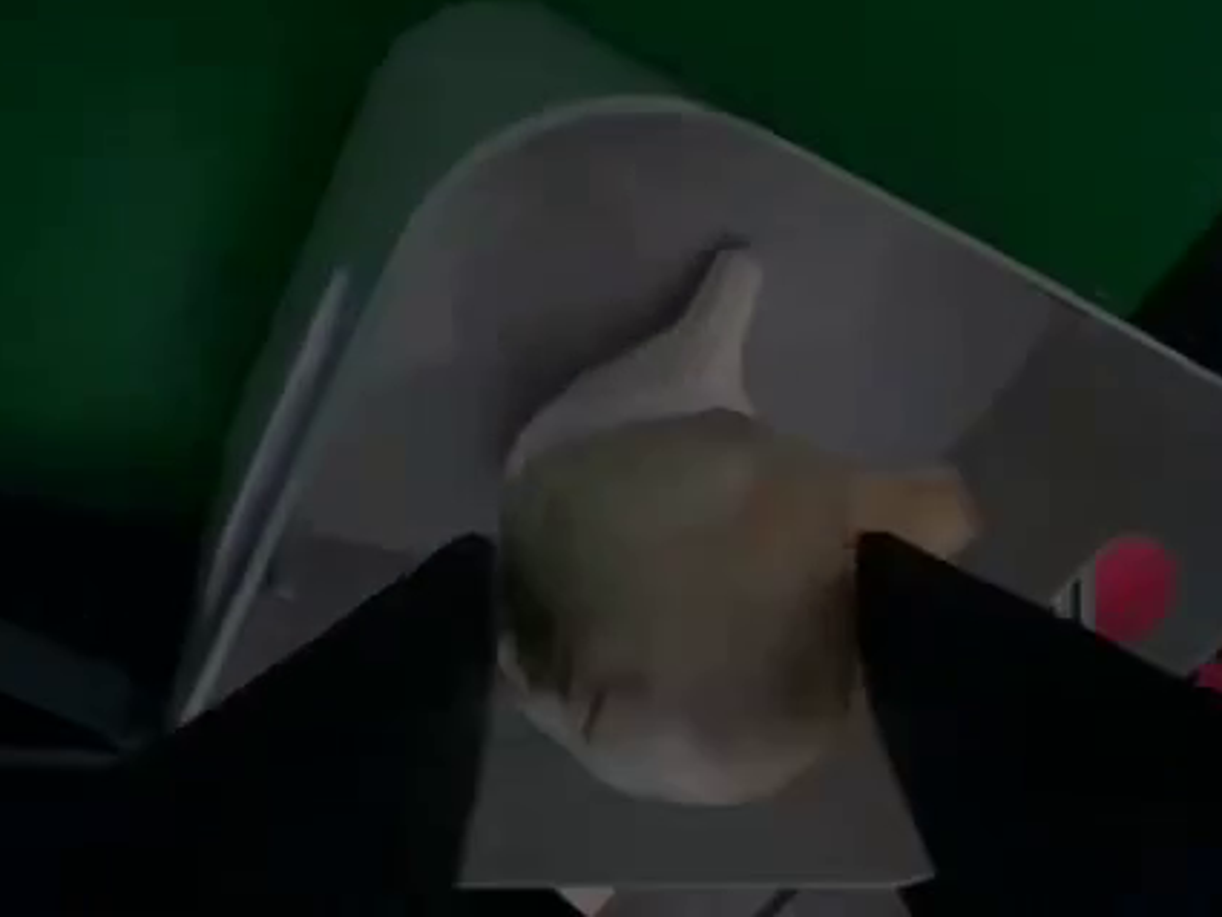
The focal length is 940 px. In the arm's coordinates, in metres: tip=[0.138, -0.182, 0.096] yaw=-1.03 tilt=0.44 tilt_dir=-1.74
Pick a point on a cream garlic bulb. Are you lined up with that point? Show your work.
Cream garlic bulb: pixel (682, 605)
Going straight down, the gripper lands at: (681, 570)
Gap right in the image ≈ -0.004 m
Gap up in the image ≈ 0.005 m (measured in the arm's xy plane; from this camera angle, the point appears below the landing spot)
Image right, in the arm's axes = (cos(yaw), sin(yaw)) = (cos(-1.03), sin(-1.03)) = (0.515, -0.857)
Image up, in the arm's axes = (-sin(yaw), cos(yaw)) = (0.857, 0.515)
Move = gap right × image right + gap up × image up = -0.004 × (0.515, -0.857) + 0.005 × (0.857, 0.515) = (0.002, 0.006) m
Goal = tip + move = (0.138, -0.182) + (0.002, 0.006) = (0.140, -0.176) m
Distance to move = √(0.002² + 0.006²) = 0.006 m
Lined up (within 0.02 m)? 0.006 < 0.02, so yes
